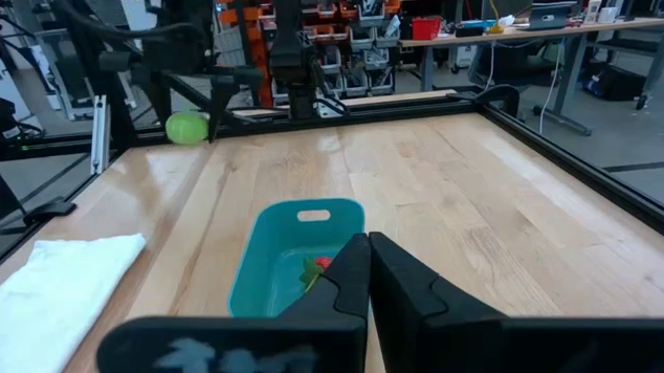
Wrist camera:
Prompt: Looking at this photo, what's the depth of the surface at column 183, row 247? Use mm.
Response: About 394 millimeters

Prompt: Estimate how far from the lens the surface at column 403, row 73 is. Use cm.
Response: About 373.0 centimeters

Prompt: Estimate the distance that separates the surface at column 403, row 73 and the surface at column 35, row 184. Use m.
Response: About 3.408 meters

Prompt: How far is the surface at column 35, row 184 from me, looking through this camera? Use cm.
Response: About 237.9 centimeters

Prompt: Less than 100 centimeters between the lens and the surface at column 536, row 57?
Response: No

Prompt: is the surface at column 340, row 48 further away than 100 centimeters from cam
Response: Yes

